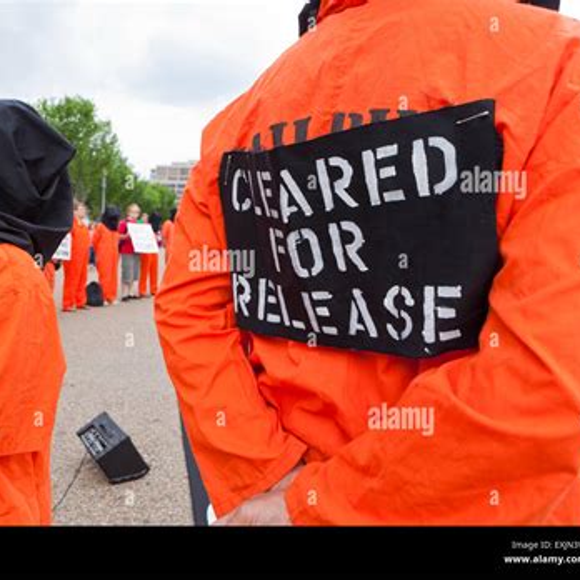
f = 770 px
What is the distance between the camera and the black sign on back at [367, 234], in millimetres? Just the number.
1074
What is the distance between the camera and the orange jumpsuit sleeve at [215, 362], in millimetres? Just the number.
1200
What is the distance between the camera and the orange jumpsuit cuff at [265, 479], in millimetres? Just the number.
1136
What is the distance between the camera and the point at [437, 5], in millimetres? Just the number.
1063
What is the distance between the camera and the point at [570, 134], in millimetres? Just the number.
952
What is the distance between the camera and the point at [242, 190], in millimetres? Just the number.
1220
